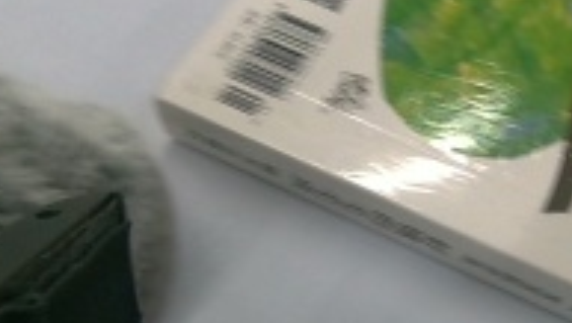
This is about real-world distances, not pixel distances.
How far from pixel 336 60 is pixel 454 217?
4.9 centimetres

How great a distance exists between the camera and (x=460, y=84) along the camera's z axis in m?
0.154

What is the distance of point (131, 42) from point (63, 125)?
2.78 inches

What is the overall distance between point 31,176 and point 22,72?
76 millimetres

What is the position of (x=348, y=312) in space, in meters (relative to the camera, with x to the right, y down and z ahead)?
(0.014, 0.034, 0.143)

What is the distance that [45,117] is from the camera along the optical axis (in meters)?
0.116

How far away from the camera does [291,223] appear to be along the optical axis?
0.508ft

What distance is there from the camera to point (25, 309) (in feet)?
0.229

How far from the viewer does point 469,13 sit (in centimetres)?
16.5

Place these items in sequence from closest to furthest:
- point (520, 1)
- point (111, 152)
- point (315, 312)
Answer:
point (111, 152) < point (315, 312) < point (520, 1)

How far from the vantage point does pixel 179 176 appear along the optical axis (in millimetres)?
163

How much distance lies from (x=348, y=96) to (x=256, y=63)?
0.023 metres

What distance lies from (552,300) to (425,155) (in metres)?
0.044

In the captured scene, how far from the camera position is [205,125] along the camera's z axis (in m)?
0.155

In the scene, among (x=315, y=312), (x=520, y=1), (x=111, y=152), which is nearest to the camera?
(x=111, y=152)

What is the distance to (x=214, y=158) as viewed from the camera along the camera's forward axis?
0.540 feet

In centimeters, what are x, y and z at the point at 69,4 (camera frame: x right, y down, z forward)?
(-5.7, -4.2, 19.1)

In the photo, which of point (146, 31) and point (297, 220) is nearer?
point (297, 220)

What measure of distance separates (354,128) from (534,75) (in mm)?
48

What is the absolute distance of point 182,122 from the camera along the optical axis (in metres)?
0.159

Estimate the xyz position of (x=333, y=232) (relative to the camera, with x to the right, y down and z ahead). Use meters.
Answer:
(0.012, 0.017, 0.153)

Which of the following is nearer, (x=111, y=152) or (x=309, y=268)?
(x=111, y=152)

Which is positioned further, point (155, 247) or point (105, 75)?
point (105, 75)
